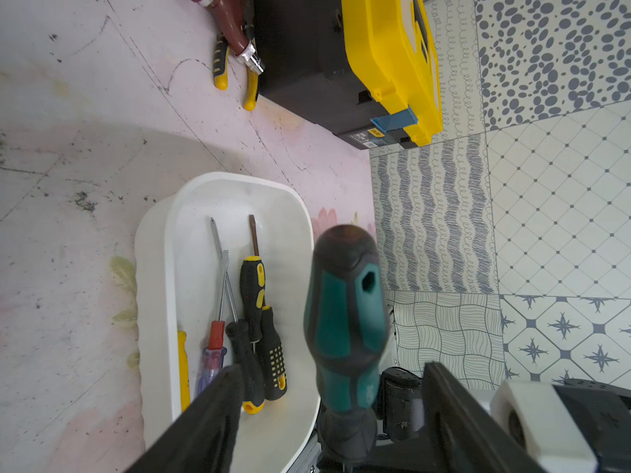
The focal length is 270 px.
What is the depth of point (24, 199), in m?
0.159
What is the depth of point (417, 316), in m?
0.741
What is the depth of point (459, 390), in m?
0.079
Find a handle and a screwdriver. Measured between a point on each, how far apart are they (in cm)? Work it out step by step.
Handle: at (251, 405), depth ≈ 26.7 cm
Screwdriver: at (270, 344), depth ≈ 29.5 cm
Offset in the image plane ≈ 4.8 cm
Depth offset = 29.5 − 26.7 = 2.8 cm
Straight-line distance = √(offset in the image plane² + depth offset²) = √(4.8² + 2.8²) = 5.6 cm
